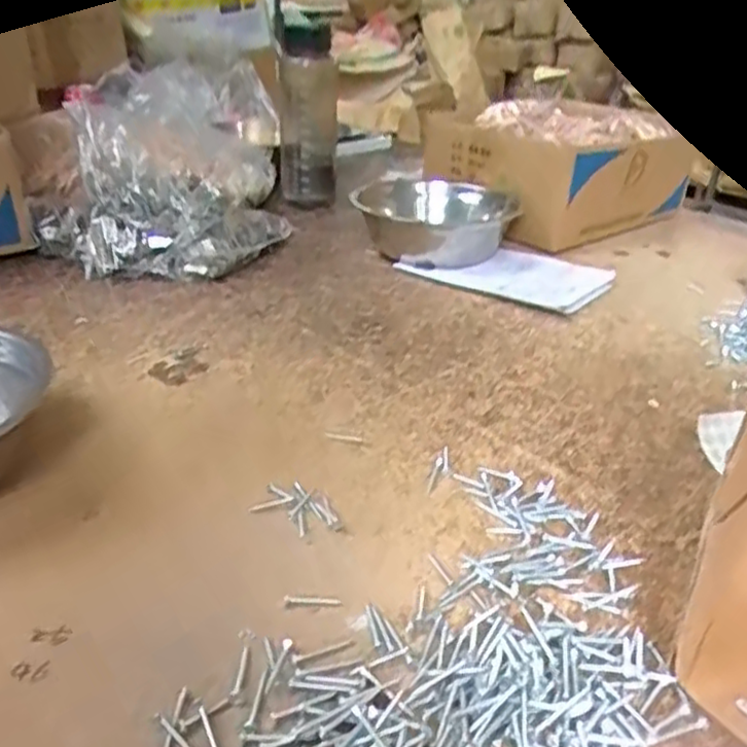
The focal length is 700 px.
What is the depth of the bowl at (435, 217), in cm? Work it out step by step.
Endpoints: (350, 200), (519, 213)
Physical size ≈ 21.2 cm
Apparent size = √((519 − 350)² + (213 − 200)²) = 169 px
Distance from the camera = focal length × physical size ÷ apparent size = 700 × 21.2 ÷ 169 = 87.8 cm
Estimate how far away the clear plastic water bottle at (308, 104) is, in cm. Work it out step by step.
Endpoints: (308, 24), (308, 208)
Physical size ≈ 26.8 cm
Apparent size = 208 − 24 = 184 px
Distance from the camera = focal length × physical size ÷ apparent size = 700 × 26.8 ÷ 184 = 102.0 cm
